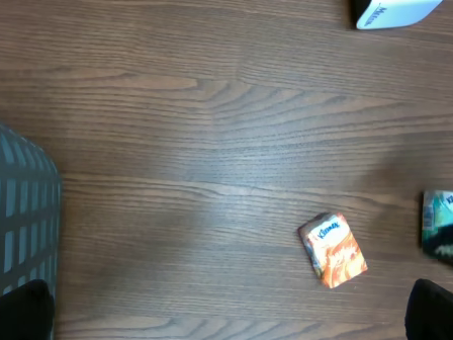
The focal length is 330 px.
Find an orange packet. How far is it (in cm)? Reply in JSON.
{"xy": [334, 251], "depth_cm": 37.5}
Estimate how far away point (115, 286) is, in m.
0.383
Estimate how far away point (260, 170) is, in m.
0.399
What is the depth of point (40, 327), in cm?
8.8
